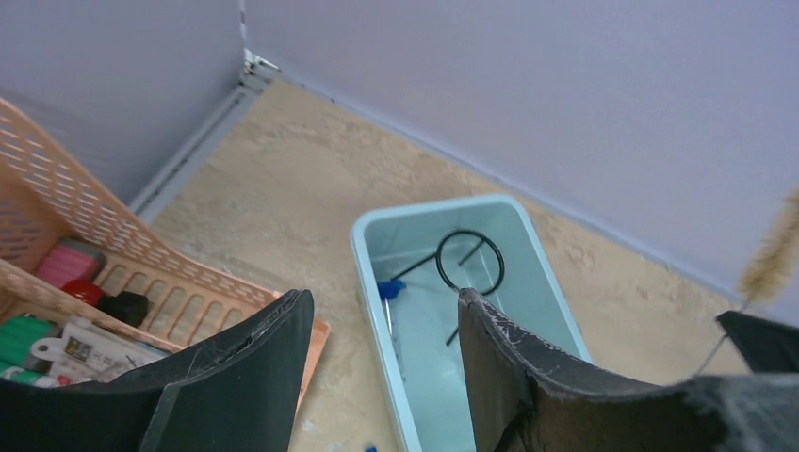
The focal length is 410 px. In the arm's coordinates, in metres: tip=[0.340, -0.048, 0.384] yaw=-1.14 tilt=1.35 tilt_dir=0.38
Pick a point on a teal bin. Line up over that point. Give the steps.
Teal bin: pixel (398, 233)
Going straight down, the gripper lands at: (314, 403)
Gap right in the picture ~ 0.069 m
Gap up in the picture ~ 0.176 m
Picture right, in the arm's axes = (cos(yaw), sin(yaw)) = (cos(-1.14), sin(-1.14)) = (0.418, -0.909)
Picture up, in the arm's axes = (-sin(yaw), cos(yaw)) = (0.909, 0.418)
Move = gap right * picture right + gap up * picture up = 0.069 * (0.418, -0.909) + 0.176 * (0.909, 0.418) = (0.189, 0.011) m
Target = tip + move = (0.340, -0.048) + (0.189, 0.011) = (0.529, -0.037) m
Length of the move = sqrt(0.189**2 + 0.011**2) = 0.189 m
Lined up before moving (within 0.02 m)? 0.189 >= 0.02, so no
